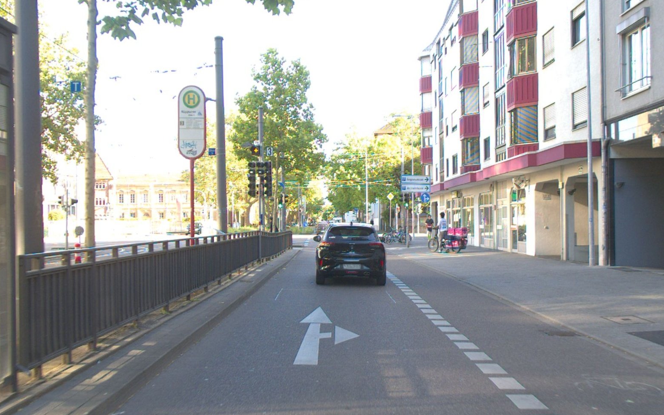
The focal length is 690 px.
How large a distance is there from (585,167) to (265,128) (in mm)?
16781

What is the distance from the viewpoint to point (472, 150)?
128ft

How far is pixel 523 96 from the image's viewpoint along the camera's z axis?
28480 millimetres

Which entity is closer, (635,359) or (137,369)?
(137,369)

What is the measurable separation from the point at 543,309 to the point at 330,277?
224 inches

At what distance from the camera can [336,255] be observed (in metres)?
15.7

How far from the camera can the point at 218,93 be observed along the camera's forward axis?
64.9 feet

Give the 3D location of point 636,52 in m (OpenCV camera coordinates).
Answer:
(8.77, -4.27, 19.63)

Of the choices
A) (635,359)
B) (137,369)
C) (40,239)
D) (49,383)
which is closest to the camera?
(49,383)

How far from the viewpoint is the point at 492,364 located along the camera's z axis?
290 inches

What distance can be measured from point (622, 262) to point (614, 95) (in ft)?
16.1

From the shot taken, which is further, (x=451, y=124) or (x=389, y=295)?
(x=451, y=124)

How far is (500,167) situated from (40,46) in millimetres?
24627

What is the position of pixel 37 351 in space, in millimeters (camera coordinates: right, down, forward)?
(-2330, 1086, 5568)

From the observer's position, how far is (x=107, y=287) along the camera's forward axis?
7.21 meters

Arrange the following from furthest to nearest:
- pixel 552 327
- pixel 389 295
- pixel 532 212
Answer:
pixel 532 212 → pixel 389 295 → pixel 552 327

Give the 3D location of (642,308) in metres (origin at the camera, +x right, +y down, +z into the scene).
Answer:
(5.30, 1.64, 11.57)

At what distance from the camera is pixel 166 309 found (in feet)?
31.7

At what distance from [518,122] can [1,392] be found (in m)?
26.0

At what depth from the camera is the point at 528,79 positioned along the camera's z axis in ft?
92.9

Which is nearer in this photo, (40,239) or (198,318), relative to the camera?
(40,239)

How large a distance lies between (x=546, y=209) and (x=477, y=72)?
12.6 m

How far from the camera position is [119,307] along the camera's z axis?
7.52m
